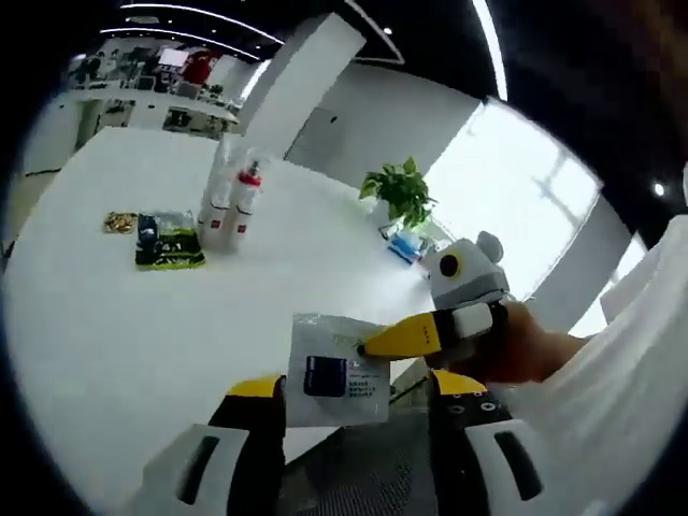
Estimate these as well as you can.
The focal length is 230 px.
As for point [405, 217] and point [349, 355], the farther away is point [405, 217].
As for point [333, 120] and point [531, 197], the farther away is point [333, 120].
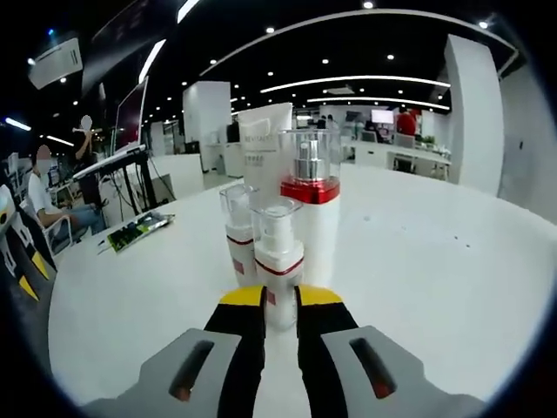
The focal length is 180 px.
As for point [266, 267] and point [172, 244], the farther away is point [172, 244].
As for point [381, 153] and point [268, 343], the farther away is point [381, 153].
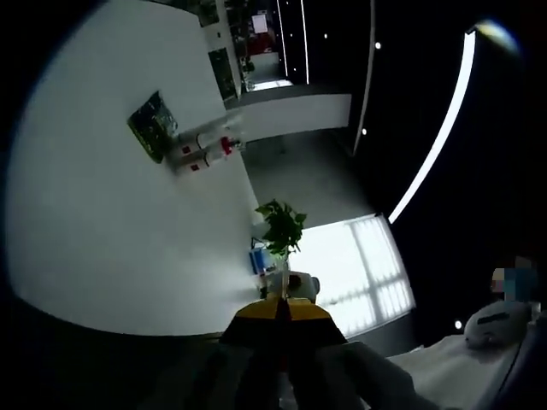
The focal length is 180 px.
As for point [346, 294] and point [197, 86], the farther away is point [346, 294].
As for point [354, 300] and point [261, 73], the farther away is point [261, 73].
